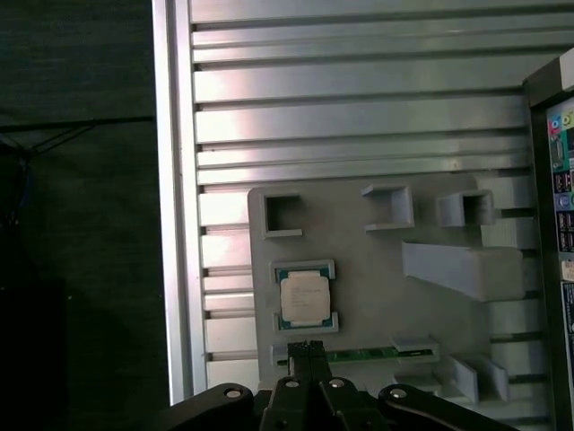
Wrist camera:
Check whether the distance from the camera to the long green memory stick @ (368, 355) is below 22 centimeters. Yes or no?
No

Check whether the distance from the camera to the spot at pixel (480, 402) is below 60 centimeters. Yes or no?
Yes

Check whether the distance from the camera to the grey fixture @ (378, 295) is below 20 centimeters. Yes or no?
No

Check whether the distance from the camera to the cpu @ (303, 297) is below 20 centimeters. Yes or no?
No

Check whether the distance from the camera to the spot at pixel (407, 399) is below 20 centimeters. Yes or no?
Yes

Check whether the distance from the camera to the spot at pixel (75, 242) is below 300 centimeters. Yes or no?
Yes

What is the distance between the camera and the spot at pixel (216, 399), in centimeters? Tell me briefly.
In this image, the depth of the spot at pixel (216, 399) is roughly 10.2 centimeters.

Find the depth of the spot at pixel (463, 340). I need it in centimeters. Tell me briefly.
The spot at pixel (463, 340) sits 33.1 centimeters from the camera.

